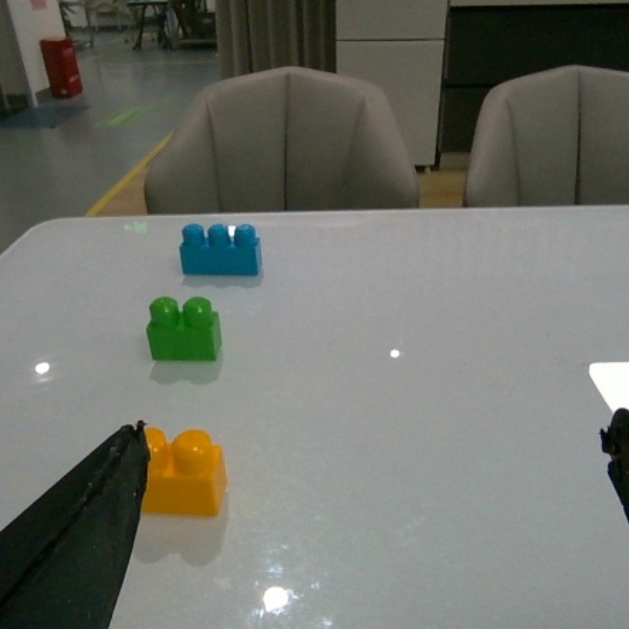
Prompt: What's the vertical misalignment between the gripper heading and the yellow block at [185, 472], seen in the wrist cam, in inches? Roughly is fine.
Response: down by 9 inches

Prompt: Looking at the image, how far left or right of the fingertips is the yellow block at [185, 472], in inches? Roughly is fine.
Response: left by 4 inches

Prompt: I want to know how far the yellow block at [185, 472] is from the camera. Give it in inches. Roughly is fine.
Response: approx. 15 inches

